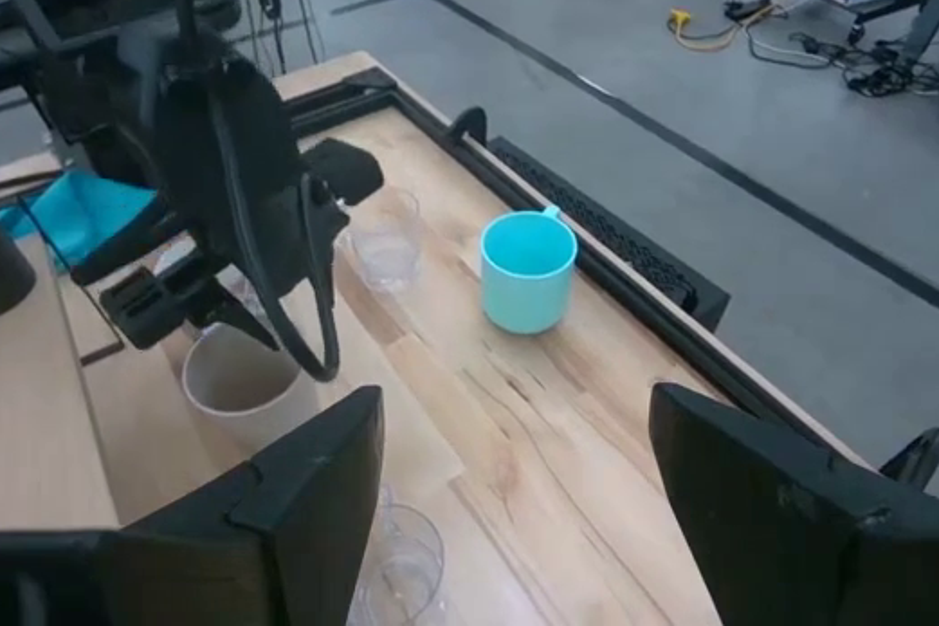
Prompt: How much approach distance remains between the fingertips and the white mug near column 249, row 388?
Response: 302 mm

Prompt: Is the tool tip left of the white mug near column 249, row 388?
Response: No

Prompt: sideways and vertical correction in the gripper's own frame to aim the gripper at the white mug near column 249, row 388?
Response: Left 174 mm, down 163 mm

